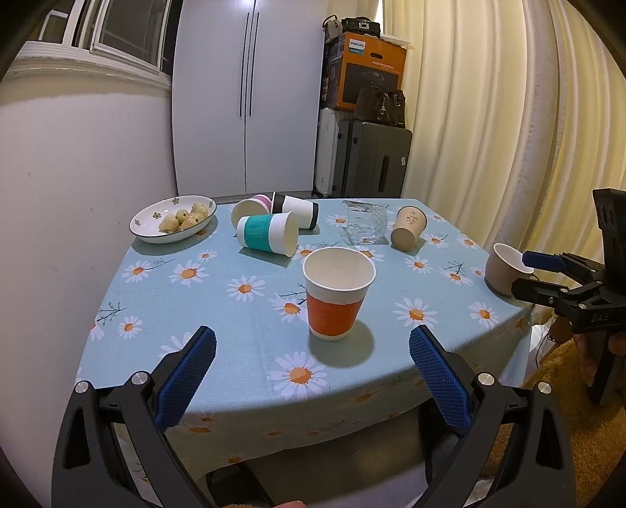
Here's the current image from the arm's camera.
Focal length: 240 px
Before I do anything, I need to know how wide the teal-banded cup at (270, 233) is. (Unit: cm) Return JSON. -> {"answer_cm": 5.9}
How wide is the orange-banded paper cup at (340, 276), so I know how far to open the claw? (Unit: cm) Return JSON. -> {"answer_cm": 6.0}
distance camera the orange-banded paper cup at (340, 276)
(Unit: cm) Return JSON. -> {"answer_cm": 27.4}
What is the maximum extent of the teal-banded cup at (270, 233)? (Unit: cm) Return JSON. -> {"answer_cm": 10.3}
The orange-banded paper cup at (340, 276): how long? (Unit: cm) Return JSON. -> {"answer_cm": 10.3}
